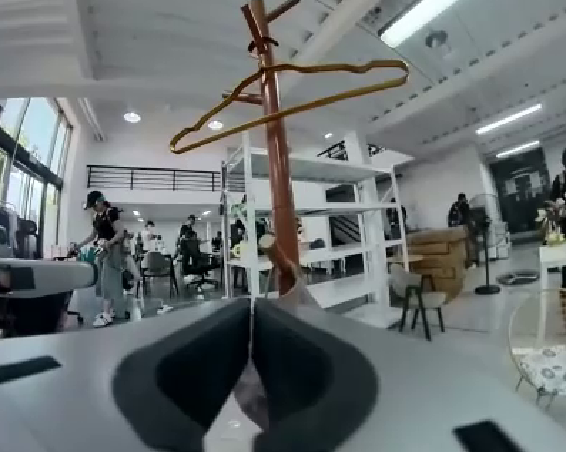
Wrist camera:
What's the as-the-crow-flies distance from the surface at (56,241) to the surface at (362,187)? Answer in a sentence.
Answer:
From the surface at (56,241) to the surface at (362,187) it is 6.97 m.
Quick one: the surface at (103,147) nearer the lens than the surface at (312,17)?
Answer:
No
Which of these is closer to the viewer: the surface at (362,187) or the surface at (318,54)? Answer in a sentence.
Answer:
Of the surface at (362,187) and the surface at (318,54), the shallower in depth is the surface at (318,54).
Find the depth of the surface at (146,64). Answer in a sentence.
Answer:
The surface at (146,64) sits 1.44 m from the camera.
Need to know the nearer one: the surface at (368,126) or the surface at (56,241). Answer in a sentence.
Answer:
Comparing the surface at (368,126) with the surface at (56,241), the nearer to the camera is the surface at (368,126).
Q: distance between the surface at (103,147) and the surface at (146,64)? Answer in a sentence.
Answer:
From the surface at (103,147) to the surface at (146,64) it is 5.25 m.
